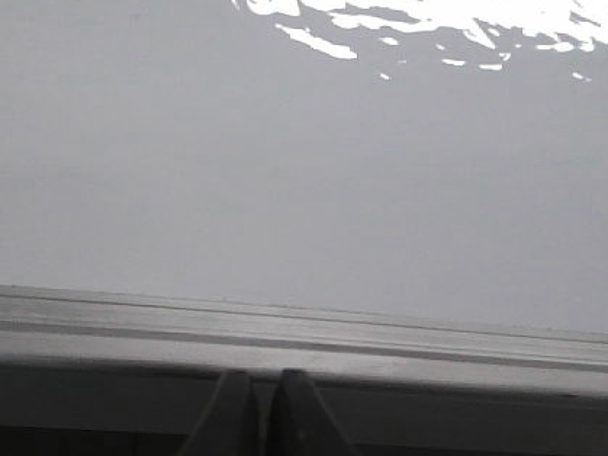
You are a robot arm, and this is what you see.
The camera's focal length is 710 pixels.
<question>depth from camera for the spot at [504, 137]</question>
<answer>21.1 centimetres</answer>
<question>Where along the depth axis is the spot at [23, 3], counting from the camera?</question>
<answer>19.2 centimetres</answer>
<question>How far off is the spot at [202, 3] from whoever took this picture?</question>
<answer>20.1 centimetres</answer>
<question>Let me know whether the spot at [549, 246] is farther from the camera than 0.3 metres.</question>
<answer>no</answer>
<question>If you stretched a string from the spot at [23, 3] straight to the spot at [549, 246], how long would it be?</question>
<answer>16.1 centimetres</answer>
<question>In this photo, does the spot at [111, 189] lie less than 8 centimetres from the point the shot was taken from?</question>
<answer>no</answer>
